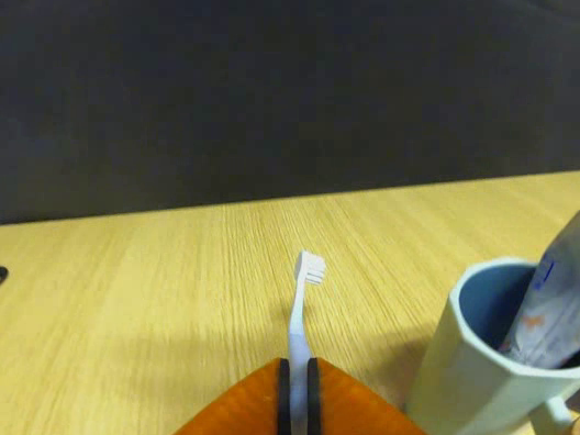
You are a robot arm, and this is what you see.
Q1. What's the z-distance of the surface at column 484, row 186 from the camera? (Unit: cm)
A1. 49.9 cm

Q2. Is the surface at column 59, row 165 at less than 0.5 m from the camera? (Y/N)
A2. Y

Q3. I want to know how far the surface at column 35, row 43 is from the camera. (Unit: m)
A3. 0.274 m

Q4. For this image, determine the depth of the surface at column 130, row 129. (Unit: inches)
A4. 14.7 in

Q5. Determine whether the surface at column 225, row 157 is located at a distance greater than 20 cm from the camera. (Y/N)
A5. Y

